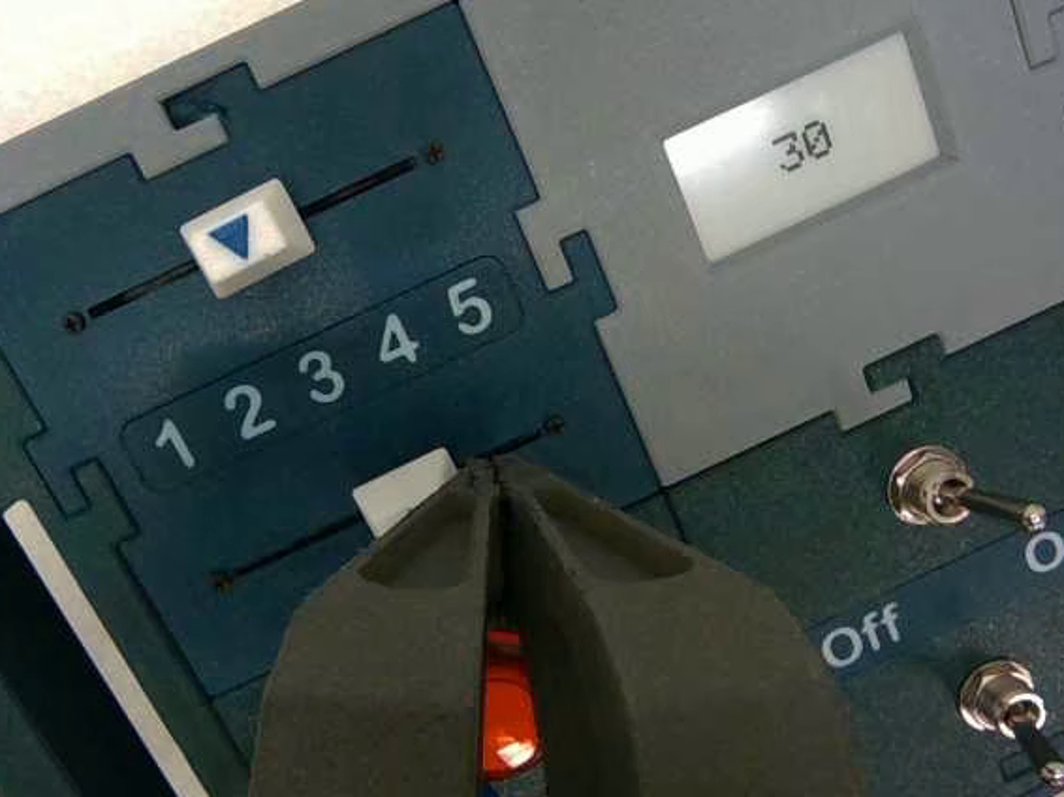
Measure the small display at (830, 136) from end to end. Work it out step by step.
True size ≈ 4.9 cm
Edges: (686, 202), (922, 94)
Apparent size = √((922 - 686)² + (202 - 94)²) = 260 px
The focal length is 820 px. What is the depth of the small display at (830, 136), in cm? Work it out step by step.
Distance from the camera = focal length × true size / apparent size = 820 × 4.9 / 260 = 15.5 cm
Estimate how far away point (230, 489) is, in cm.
15.4
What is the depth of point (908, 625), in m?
0.171
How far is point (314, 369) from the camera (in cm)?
15.0
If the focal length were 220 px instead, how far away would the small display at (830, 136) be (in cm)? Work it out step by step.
Distance from the camera = focal length × true size / apparent size = 220 × 4.9 / 260 = 4.1 cm
